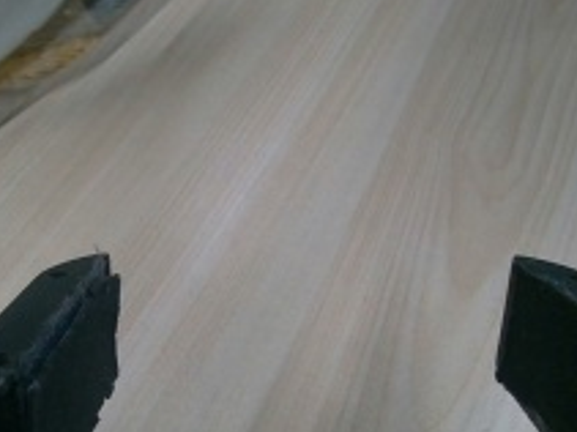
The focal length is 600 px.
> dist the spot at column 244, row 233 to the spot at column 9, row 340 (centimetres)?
about 11.3 cm
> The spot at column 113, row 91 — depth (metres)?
about 0.218 m
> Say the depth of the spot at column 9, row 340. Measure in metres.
about 0.070 m
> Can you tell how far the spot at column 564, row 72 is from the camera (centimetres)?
about 23.7 cm
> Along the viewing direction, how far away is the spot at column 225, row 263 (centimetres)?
about 17.3 cm
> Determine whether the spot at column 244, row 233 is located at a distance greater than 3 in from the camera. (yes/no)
yes
